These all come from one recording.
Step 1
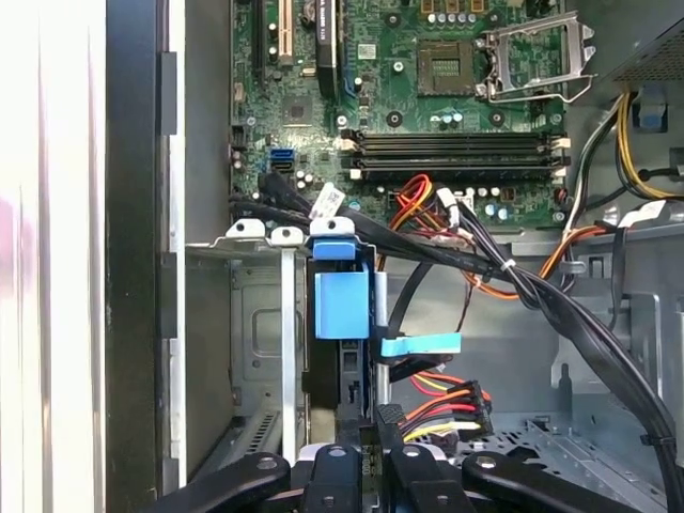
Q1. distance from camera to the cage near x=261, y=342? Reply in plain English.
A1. Its depth is about 31.8 cm.

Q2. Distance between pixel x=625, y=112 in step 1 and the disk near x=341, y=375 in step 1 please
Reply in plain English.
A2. They're about 27.4 cm apart.

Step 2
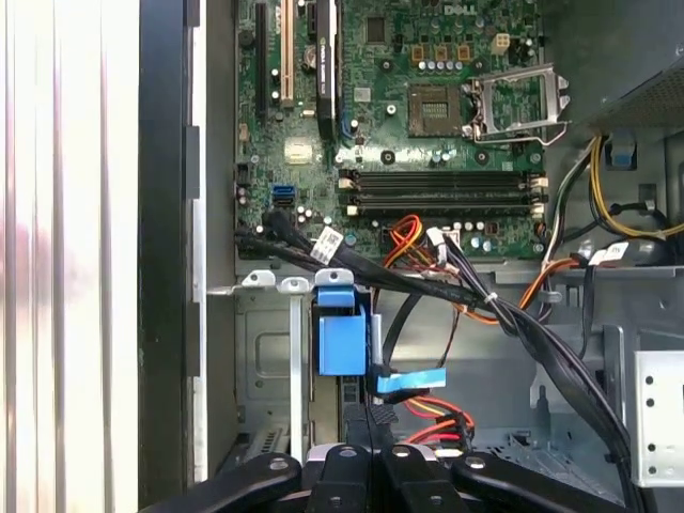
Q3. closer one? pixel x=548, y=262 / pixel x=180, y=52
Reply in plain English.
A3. Pixel x=180, y=52 is closer to the camera.

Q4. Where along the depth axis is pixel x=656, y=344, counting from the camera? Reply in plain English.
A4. Looks like 21.8 cm.

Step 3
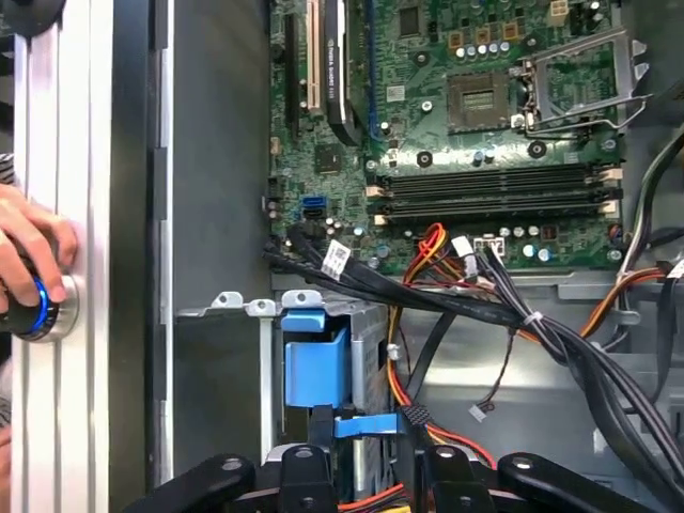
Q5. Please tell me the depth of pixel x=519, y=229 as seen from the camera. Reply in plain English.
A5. It's 27.3 cm away.

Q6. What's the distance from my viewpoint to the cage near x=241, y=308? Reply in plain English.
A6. I'd estimate 18.0 cm.

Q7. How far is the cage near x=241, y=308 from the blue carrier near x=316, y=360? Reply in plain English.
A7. Straight line: 3.9 cm.

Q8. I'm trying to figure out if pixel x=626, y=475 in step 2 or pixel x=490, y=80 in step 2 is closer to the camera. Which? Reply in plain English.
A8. Pixel x=626, y=475 in step 2 sits closer.

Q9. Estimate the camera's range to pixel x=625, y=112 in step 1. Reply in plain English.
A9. I'd say 29.0 cm.

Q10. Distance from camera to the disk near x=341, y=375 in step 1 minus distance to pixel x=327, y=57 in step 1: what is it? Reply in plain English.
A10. That's about -7.2 cm.

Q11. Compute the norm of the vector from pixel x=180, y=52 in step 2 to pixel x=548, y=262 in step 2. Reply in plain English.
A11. Around 28.1 cm.

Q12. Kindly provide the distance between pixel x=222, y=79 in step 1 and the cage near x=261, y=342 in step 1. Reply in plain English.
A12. Best guess: 18.9 cm.

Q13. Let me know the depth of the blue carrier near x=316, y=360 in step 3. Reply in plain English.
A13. 17.2 cm.

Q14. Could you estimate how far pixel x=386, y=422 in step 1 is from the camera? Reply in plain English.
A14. 14.0 cm from the camera.

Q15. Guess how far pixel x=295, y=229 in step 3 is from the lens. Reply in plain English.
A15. Roughly 27.4 cm from the viewpoint.

